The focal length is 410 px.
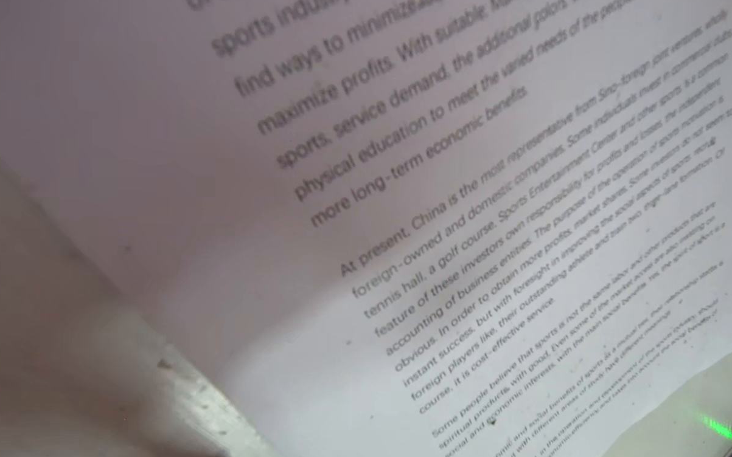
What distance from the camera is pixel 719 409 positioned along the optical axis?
0.722ft

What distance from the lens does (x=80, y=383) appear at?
8.2 cm

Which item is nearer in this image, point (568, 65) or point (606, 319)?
point (568, 65)

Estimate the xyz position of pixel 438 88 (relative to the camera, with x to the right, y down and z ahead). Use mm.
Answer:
(16, -28, 89)

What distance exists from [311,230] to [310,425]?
0.05m

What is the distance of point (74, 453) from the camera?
0.09 meters

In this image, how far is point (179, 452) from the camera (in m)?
0.09

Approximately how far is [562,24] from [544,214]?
0.04m

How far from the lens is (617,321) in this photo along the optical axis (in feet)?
0.47

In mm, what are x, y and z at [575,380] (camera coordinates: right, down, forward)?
(81, 55, 143)

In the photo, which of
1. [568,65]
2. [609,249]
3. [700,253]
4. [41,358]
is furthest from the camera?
[700,253]

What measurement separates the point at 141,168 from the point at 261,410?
0.180 feet

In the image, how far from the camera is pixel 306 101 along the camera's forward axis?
0.08 metres

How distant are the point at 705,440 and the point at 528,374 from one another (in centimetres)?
21.0

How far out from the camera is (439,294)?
0.349ft

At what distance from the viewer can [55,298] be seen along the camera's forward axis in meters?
0.08

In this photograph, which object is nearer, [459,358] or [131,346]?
[131,346]

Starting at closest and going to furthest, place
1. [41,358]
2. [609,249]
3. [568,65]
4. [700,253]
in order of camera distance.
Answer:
[41,358] < [568,65] < [609,249] < [700,253]

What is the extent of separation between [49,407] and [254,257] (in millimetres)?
42

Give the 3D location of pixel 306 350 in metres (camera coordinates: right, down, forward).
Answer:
(-0.013, 0.027, 0.097)

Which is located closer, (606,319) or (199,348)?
(199,348)

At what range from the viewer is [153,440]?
0.09 m

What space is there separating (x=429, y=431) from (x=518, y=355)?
37 millimetres
